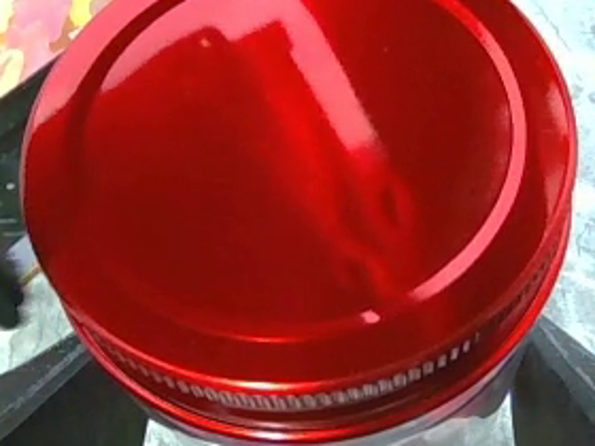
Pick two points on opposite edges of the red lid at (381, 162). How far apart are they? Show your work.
Actual span ≈ 6.1 cm
Edges: (136, 395), (529, 23)
Span in pixels = √((529 - 136)² + (395 - 23)²) = 541 px
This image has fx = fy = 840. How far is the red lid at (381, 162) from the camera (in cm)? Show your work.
Depth = focal length · actual span / span in pixels = 840 · 6.1 / 541 = 9.5 cm
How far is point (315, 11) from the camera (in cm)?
10.0
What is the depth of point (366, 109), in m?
0.09
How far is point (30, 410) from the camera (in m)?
0.10
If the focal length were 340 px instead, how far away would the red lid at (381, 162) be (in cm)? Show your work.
Depth = focal length · actual span / span in pixels = 340 · 6.1 / 541 = 3.8 cm
